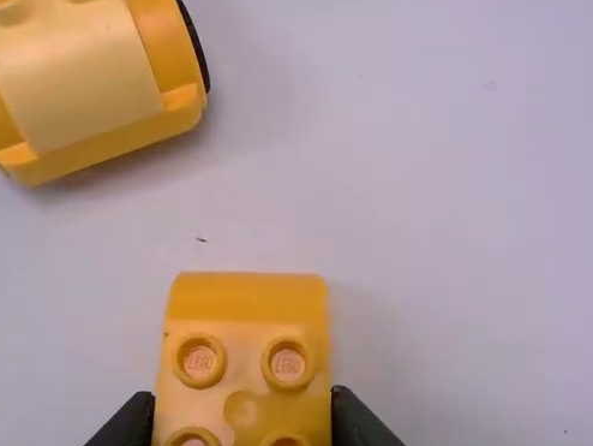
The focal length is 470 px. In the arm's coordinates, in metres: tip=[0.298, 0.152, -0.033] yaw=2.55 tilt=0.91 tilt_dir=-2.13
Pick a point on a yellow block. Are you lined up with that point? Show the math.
Yellow block: at (244, 412)
Going straight down, the gripper lands at: (242, 416)
Gap right in the picture ≈ 0.001 m
Gap up in the picture ≈ 0.000 m
Picture right, in the arm's axes = (cos(yaw), sin(yaw)) = (cos(2.55), sin(2.55)) = (-0.830, 0.558)
Picture up, in the arm's axes = (-sin(yaw), cos(yaw)) = (-0.558, -0.830)
Move = gap right · picture right + gap up · picture up = 0.001 · (-0.830, 0.558) + 0.000 · (-0.558, -0.830) = (-0.001, 0.001) m
New position = tip + move = (0.298, 0.152) + (-0.001, 0.001) = (0.297, 0.153) m
Distance to move = √((-0.001)² + 0.001²) = 0.001 m
Lined up (within 0.02 m)? 0.001 < 0.02, so yes
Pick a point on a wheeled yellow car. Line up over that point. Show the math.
Wheeled yellow car: at (70, 64)
Going straight down, the gripper lands at: (242, 416)
Gap right in the picture ≈ -0.035 m
Gap up in the picture ≈ 0.069 m
Picture right, in the arm's axes = (cos(yaw), sin(yaw)) = (cos(2.55), sin(2.55)) = (-0.830, 0.558)
Picture up, in the arm's axes = (-sin(yaw), cos(yaw)) = (-0.558, -0.830)
Move = gap right · picture right + gap up · picture up = -0.035 · (-0.830, 0.558) + 0.069 · (-0.558, -0.830) = (-0.009, -0.077) m
New position = tip + move = (0.298, 0.152) + (-0.009, -0.077) = (0.289, 0.075) m
Distance to move = √((-0.009)² + (-0.077)²) = 0.078 m
Lined up already (within 0.02 m)? 0.078 ≥ 0.02, so no
